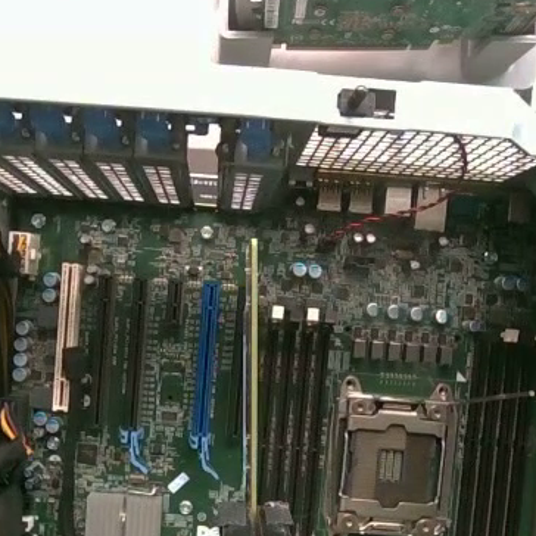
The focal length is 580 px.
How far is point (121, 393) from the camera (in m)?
0.349
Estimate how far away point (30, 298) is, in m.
0.347
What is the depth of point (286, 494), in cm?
34.9
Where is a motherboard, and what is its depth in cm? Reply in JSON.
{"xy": [380, 346], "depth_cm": 34.2}
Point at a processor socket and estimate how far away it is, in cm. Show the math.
Position in the image: (390, 452)
Edges: (385, 534), (395, 398)
Apparent size = √((395 - 385)² + (534 - 398)²) = 136 px
Physical size ≈ 8.3 cm
Distance from the camera = focal length · physical size / apparent size = 580 · 8.3 / 136 = 35.4 cm
